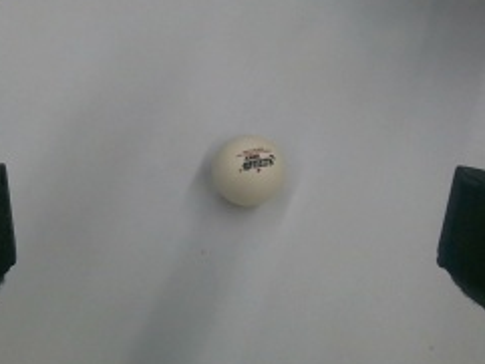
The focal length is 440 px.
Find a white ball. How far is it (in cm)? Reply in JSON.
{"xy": [248, 165], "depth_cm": 23.2}
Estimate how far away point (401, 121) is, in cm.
28.1
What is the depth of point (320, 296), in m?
0.238
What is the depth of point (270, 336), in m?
0.231
